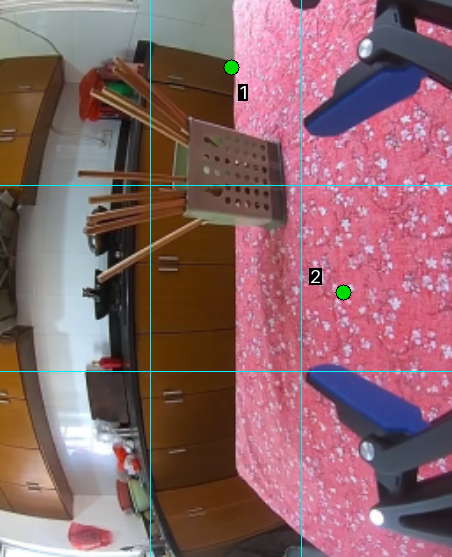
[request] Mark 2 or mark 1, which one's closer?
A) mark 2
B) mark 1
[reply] A)
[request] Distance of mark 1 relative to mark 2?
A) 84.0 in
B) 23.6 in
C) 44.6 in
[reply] A)
